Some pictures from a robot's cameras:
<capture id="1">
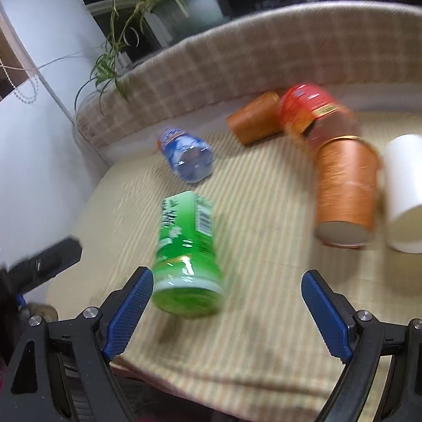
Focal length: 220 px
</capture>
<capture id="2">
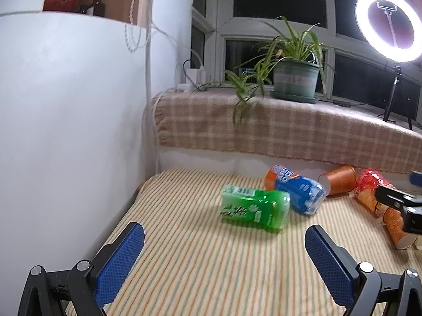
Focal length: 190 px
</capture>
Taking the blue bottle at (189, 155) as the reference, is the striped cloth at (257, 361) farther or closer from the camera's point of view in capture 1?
closer
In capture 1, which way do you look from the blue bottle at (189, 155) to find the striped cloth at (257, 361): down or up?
down
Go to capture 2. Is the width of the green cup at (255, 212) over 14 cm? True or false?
false
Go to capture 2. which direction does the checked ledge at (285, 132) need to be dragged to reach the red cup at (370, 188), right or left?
right
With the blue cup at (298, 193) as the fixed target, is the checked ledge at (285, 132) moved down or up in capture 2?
down
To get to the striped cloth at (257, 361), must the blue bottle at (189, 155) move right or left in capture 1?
right
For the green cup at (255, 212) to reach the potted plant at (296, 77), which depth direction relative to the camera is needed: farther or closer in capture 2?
farther
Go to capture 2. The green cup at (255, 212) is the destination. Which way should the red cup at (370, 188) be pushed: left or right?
left
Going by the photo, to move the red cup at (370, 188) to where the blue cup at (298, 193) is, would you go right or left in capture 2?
left
